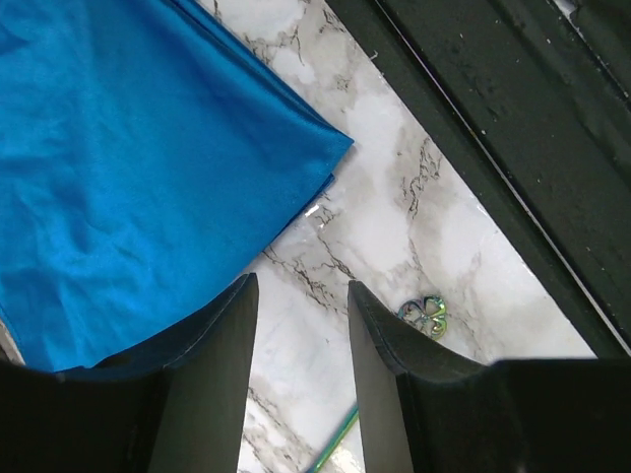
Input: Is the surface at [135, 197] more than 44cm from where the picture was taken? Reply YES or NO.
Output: NO
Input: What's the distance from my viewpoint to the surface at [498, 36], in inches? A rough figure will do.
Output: The camera is 8in from the surface at [498, 36].
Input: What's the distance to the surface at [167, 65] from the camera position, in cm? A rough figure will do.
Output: 24cm, roughly.
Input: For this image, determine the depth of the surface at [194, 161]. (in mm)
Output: Roughly 236mm from the viewpoint.
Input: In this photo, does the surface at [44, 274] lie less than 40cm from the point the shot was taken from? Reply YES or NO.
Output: YES
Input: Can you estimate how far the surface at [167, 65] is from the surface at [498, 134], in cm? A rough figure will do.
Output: Best guess: 19cm.
